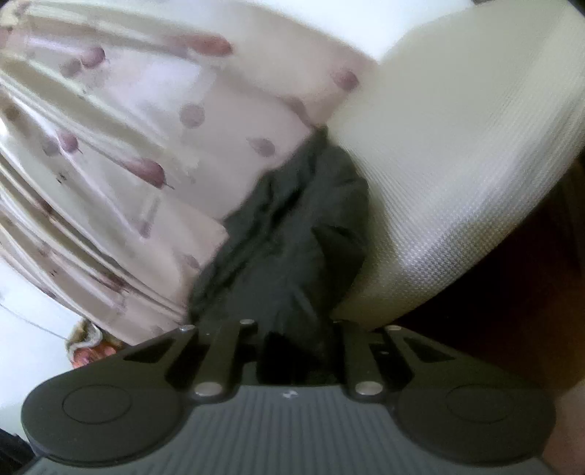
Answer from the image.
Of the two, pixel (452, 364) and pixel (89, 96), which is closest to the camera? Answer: pixel (452, 364)
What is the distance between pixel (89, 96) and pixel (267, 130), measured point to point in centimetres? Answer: 66.5
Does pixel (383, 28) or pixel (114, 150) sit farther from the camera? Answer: pixel (114, 150)
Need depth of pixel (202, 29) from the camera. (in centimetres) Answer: 54.8
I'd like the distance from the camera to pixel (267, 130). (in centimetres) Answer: 74.7
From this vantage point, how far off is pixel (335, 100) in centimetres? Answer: 66.2
